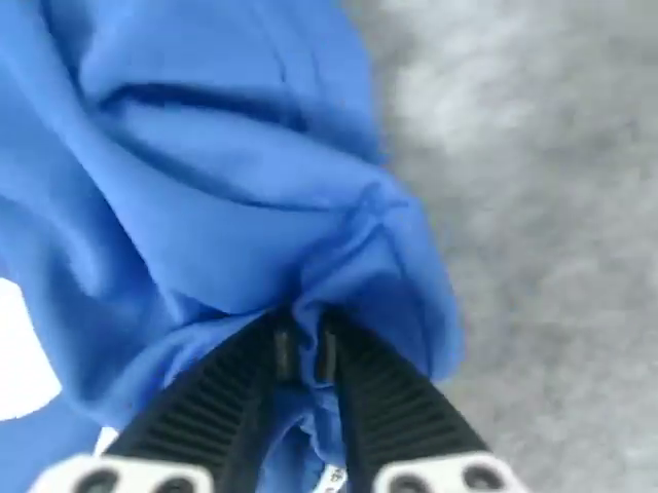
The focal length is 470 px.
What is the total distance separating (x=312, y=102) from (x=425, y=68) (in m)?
0.030

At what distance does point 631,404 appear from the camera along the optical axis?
0.151m

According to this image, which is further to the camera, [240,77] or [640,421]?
[640,421]

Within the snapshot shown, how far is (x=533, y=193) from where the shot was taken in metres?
0.130

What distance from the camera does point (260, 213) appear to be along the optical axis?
122mm

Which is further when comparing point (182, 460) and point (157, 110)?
point (157, 110)

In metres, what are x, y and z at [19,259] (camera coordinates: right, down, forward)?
(-0.079, 0.005, 0.122)

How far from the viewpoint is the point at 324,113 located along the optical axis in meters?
0.120

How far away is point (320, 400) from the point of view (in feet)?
0.422

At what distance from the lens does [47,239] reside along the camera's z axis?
0.123 metres

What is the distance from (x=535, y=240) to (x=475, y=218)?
0.019 m

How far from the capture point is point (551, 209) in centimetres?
13.2

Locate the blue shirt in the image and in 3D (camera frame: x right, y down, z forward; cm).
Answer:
(194,175), at (-3.3, -1.7, 12.1)

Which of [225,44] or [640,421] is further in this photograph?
[640,421]

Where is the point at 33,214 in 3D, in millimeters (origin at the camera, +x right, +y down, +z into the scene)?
(-75, -7, 121)

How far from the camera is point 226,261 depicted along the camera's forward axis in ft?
0.410

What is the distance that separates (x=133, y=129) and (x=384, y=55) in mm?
66
